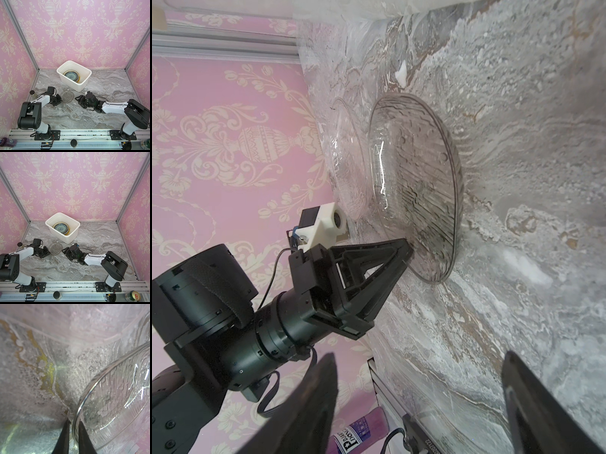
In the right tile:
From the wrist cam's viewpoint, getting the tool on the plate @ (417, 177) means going up.
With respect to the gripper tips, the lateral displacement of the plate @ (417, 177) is 0.003m to the right.
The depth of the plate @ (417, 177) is 0.235m.
